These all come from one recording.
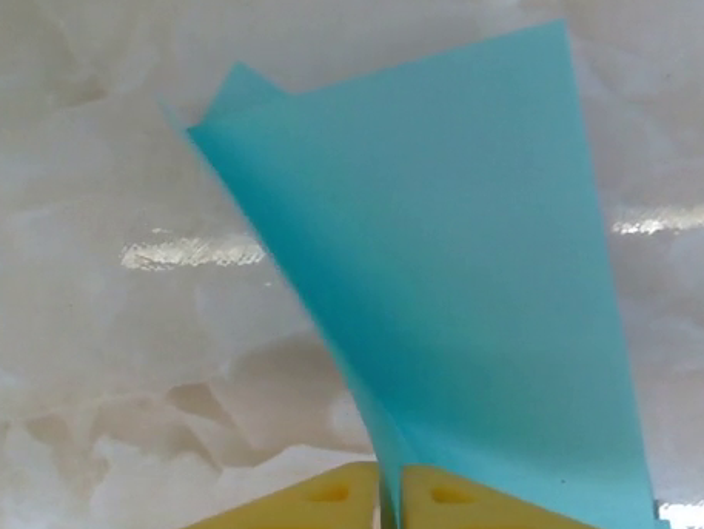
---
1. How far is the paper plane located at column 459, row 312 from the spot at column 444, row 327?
0.5 centimeters
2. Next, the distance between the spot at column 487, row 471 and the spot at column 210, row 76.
10.0 centimeters
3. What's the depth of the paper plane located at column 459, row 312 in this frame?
12.3 centimeters
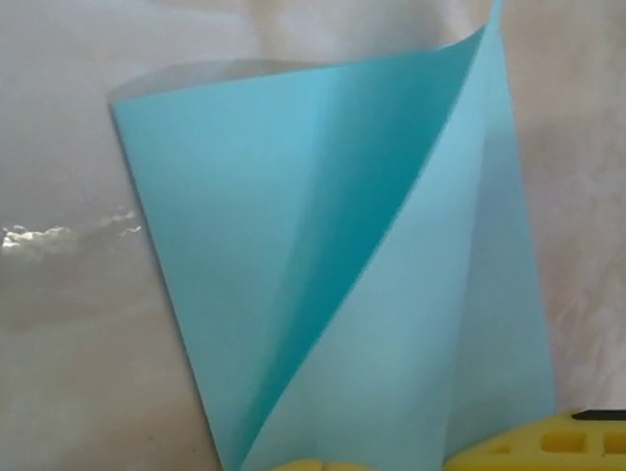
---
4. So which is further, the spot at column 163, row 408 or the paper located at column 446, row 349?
the paper located at column 446, row 349
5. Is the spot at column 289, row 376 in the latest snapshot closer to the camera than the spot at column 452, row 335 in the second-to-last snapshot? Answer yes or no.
yes
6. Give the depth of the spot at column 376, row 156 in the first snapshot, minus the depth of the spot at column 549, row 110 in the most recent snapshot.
-2.2 centimeters
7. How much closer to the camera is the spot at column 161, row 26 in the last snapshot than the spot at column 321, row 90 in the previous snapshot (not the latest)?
3.9 centimeters
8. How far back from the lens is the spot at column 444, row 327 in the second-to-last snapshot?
12.3 centimeters
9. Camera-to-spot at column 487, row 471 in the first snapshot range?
12.4 centimeters
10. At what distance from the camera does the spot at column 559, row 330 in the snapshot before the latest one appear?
12.0 centimeters
